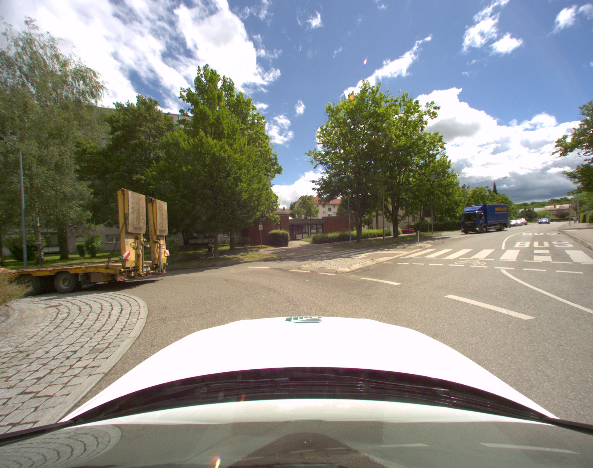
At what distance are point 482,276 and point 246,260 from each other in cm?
1252

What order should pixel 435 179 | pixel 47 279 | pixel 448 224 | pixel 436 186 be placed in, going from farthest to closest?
pixel 448 224 → pixel 435 179 → pixel 436 186 → pixel 47 279

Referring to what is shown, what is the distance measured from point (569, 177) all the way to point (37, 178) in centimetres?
5513

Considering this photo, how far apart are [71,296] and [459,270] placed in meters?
12.8

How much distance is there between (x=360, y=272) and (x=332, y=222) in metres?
28.4

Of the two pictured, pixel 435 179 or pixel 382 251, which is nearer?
pixel 382 251

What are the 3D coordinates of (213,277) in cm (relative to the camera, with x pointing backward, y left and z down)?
(-941, 371, 190)

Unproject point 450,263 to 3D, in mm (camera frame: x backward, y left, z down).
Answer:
(-9085, -6142, 1235)

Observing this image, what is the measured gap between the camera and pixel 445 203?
4857 centimetres

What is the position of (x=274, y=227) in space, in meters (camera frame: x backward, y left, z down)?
(-29.99, 3.59, -0.72)

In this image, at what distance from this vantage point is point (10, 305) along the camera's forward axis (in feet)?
14.1

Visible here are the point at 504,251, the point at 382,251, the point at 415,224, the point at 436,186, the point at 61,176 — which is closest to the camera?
the point at 504,251

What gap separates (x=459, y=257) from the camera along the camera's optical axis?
10267 mm

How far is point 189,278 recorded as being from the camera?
9751 mm

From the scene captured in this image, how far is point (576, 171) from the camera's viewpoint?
27.9 meters

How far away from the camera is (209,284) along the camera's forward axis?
25.9 feet

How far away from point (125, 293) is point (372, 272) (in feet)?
27.5

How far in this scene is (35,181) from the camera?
52.9 ft

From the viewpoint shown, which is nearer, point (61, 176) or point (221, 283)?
point (221, 283)

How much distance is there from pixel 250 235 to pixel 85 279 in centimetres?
2138

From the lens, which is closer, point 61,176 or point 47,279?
point 47,279

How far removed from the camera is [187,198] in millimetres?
13391

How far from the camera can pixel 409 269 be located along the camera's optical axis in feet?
27.9
